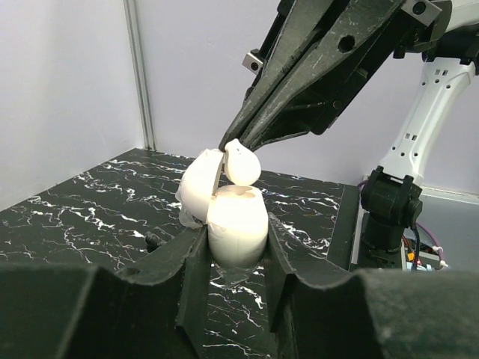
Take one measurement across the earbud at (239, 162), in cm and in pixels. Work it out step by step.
Physical size ≈ 1.7 cm
Edges: (224, 162), (259, 162)
Apparent size = 259 - 224 = 35 px
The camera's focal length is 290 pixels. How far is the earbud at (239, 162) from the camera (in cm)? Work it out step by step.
Distance from the camera = focal length * physical size / apparent size = 290 * 1.7 / 35 = 14.1 cm
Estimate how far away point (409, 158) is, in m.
0.452
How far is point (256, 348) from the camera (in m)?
0.373
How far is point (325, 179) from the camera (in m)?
0.865
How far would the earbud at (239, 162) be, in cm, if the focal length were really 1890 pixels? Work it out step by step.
Distance from the camera = focal length * physical size / apparent size = 1890 * 1.7 / 35 = 91.8 cm
